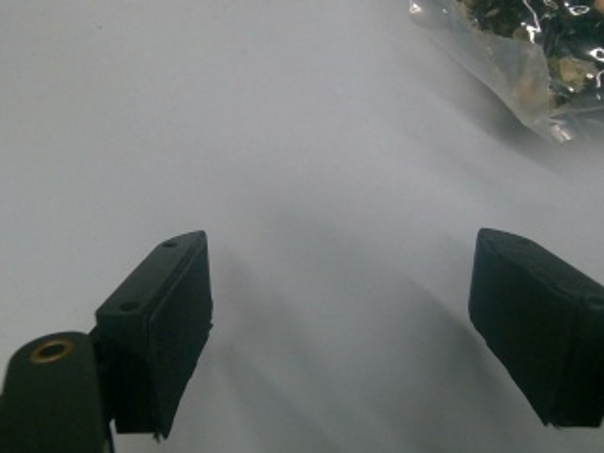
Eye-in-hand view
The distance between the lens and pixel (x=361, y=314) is 11 centimetres.
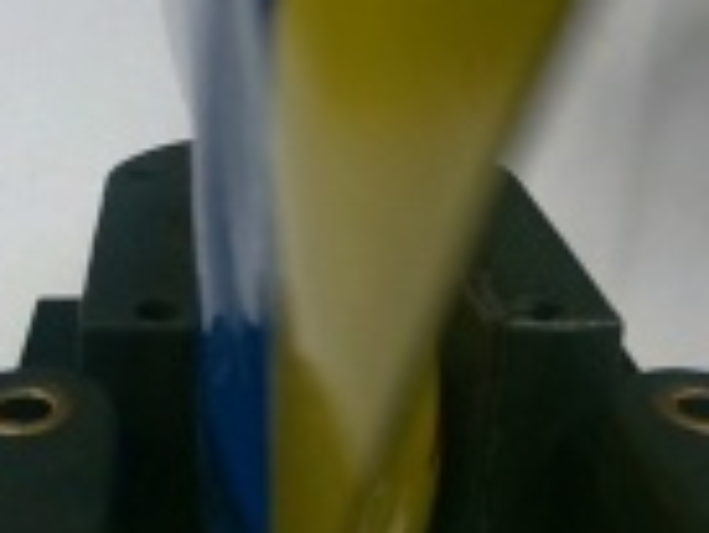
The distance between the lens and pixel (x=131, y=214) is 10 centimetres.
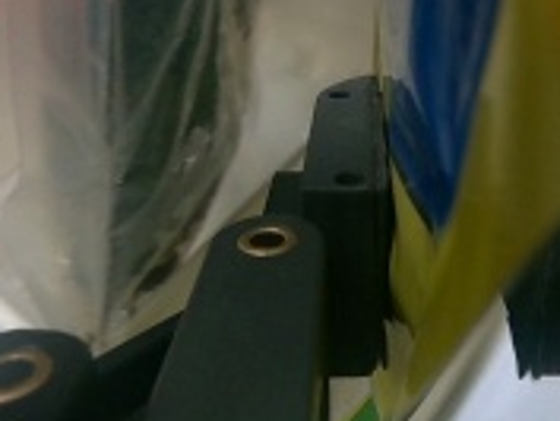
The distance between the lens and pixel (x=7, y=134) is 23 centimetres.
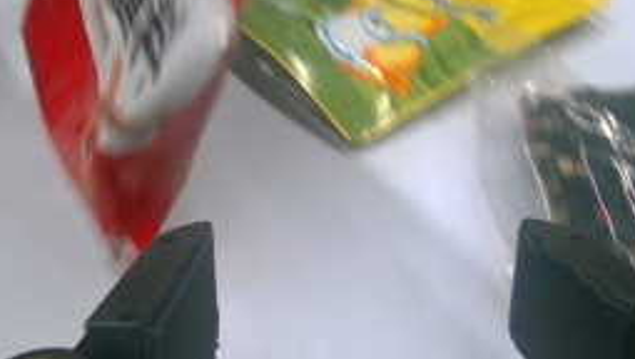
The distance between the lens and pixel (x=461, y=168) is 24 centimetres.
